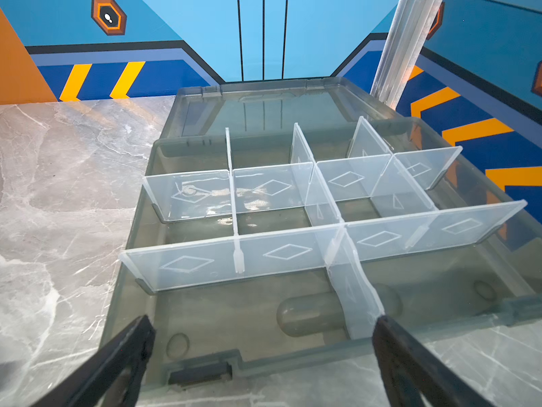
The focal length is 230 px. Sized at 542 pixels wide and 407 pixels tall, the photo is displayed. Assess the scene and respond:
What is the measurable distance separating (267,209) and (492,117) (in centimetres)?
29.5

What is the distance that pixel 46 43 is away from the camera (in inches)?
12.61

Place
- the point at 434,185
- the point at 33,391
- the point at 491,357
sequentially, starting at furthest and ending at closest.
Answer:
the point at 434,185
the point at 491,357
the point at 33,391

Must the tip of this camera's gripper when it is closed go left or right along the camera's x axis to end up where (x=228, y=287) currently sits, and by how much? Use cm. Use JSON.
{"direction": "left", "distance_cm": 3.0}

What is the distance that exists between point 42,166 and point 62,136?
6.1cm

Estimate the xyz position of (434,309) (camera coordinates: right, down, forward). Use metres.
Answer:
(0.125, 0.076, 0.182)

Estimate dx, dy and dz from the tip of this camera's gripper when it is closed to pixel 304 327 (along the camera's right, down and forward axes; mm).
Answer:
(29, 36, 73)

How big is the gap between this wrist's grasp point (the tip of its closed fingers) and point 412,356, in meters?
0.053

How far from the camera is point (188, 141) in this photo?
0.234 meters

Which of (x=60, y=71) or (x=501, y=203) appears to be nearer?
(x=501, y=203)

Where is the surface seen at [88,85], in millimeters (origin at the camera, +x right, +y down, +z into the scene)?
(-310, -186, 367)

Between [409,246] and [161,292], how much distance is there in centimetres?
20.6

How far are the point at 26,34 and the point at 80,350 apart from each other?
16.67 inches

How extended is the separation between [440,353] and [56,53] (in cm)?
57.0

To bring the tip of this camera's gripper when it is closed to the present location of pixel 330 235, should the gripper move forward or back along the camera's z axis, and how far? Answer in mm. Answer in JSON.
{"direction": "forward", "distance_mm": 68}

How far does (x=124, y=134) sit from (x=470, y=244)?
1.391 feet

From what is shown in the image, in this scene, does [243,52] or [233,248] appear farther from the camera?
[243,52]

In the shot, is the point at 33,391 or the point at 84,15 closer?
the point at 33,391

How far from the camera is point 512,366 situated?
0.534 feet

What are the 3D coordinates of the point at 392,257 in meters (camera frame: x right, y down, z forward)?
(0.106, 0.044, 0.207)

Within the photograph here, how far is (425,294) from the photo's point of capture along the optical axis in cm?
18.9

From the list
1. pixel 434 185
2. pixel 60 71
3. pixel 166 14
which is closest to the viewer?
pixel 434 185

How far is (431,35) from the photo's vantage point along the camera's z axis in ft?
1.151

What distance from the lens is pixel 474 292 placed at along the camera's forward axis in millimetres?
191

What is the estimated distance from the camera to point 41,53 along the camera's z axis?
0.327m

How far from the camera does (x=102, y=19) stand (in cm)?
31.4

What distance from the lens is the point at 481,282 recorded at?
19.6cm
